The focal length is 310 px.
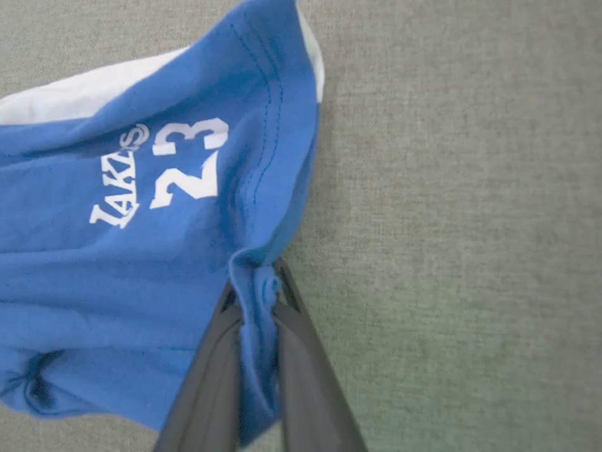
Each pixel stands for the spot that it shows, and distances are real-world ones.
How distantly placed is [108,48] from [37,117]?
5.3cm

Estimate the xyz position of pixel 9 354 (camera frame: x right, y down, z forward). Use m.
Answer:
(-0.137, 0.060, 0.121)

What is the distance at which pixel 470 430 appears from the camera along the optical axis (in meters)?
0.095

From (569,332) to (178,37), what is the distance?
0.198 m

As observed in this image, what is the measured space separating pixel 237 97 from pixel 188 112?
0.075 ft

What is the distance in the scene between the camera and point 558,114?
0.116 metres

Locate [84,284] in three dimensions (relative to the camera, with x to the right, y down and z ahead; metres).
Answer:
(-0.092, 0.025, 0.118)

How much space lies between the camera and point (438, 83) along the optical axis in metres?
0.125

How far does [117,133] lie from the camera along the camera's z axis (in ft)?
0.450

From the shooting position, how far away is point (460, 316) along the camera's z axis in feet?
0.338

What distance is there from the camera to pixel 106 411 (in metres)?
0.112

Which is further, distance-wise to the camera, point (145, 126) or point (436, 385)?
point (145, 126)

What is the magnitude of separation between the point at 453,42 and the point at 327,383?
13.5cm

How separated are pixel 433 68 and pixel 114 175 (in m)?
0.140

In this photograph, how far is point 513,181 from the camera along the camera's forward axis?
0.368 ft

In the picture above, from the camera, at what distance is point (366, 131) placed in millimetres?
124

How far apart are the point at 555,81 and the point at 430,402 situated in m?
0.120

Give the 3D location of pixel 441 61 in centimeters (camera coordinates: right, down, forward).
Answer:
(5.3, -6.3, 12.8)

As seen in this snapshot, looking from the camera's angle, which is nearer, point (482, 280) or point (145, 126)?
point (482, 280)

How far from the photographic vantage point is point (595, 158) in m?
0.111

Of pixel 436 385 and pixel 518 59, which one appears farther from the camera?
pixel 518 59
